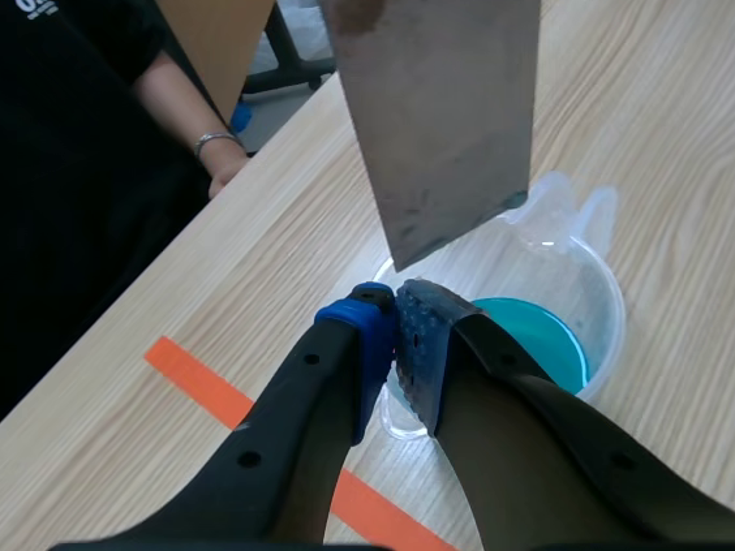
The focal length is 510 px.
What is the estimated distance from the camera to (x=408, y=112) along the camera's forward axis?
0.332ft

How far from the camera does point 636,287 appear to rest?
0.271 meters

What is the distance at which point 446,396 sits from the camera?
4.14 inches

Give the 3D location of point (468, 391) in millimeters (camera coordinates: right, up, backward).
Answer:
(19, -22, -95)

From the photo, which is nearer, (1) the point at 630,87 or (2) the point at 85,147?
(1) the point at 630,87

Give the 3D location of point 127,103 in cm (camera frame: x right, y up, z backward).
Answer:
(-26.9, 19.3, -56.5)

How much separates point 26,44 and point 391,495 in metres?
0.514

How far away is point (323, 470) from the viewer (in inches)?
3.34

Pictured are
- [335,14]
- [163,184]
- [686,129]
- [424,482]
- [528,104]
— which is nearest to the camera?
[335,14]

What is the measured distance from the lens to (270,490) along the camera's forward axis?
2.43 inches

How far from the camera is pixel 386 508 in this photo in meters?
0.240

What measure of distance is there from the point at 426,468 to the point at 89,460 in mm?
205

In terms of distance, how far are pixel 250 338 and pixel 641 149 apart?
27.3cm

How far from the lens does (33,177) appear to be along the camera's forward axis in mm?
472

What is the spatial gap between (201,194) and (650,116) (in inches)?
19.08

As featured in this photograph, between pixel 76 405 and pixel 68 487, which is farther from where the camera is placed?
pixel 76 405

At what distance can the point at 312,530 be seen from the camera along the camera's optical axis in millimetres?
80
